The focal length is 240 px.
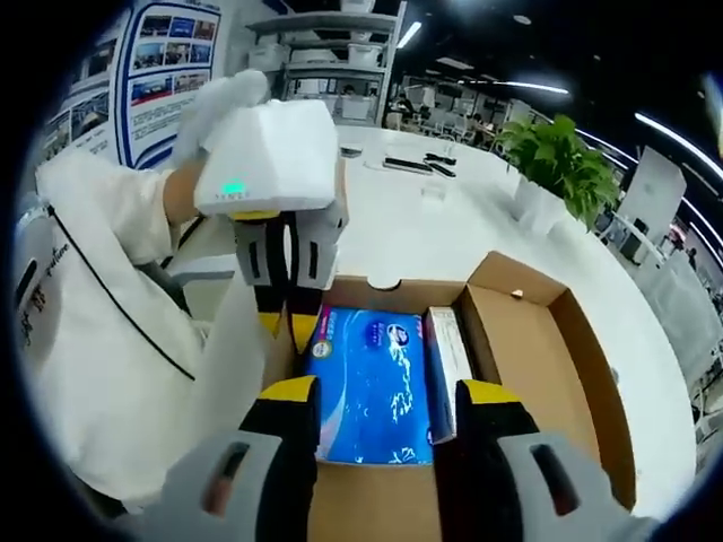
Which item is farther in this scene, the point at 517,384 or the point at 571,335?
the point at 571,335

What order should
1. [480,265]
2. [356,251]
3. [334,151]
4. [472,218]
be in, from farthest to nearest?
[472,218]
[356,251]
[480,265]
[334,151]

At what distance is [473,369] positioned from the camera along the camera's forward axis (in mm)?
172

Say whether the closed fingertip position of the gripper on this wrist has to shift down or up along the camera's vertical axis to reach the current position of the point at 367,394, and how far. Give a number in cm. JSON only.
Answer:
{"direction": "down", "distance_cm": 3.0}

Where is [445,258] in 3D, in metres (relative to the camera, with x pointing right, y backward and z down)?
(0.110, -0.388, -0.029)

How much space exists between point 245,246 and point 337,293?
86 mm

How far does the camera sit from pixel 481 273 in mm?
205

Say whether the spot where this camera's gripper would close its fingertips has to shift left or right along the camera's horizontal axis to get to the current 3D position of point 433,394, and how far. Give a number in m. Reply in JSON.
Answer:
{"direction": "right", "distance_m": 0.032}

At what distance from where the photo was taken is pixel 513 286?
222mm

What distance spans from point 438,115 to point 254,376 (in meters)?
5.677

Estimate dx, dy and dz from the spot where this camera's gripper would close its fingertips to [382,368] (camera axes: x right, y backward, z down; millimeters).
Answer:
(-10, -45, 16)

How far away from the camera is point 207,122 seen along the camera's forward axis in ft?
0.226

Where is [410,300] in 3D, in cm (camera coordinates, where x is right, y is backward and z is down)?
(2.7, -21.3, 2.3)

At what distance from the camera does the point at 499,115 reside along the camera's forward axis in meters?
3.878

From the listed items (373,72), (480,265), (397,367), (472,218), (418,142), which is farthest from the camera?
(373,72)

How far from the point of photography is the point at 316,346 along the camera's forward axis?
7.02 inches

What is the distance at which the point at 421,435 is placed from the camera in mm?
139

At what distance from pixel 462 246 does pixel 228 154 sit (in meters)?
0.410

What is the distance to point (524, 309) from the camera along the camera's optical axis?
0.220 meters

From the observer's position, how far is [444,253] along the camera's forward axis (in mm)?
398

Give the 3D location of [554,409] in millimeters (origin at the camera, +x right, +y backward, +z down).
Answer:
(145, -135, 112)

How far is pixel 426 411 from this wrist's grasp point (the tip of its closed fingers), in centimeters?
5.7

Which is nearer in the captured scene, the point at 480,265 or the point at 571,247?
the point at 480,265

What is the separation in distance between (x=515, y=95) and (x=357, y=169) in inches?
211.26

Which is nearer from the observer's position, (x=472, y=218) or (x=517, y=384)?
(x=517, y=384)

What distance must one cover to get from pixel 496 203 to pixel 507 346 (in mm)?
594

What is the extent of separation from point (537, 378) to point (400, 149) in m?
0.970
